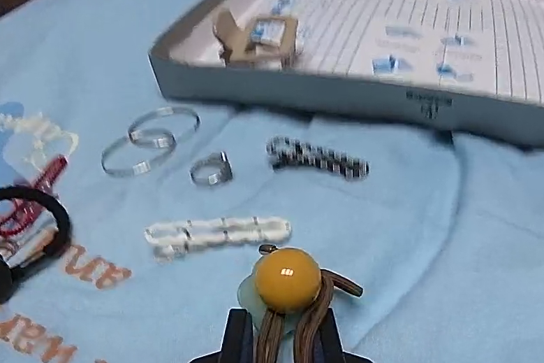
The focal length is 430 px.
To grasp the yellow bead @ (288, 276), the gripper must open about 18 millimeters.
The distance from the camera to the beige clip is 251 millimeters.
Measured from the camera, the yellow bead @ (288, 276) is 116 millimeters away.
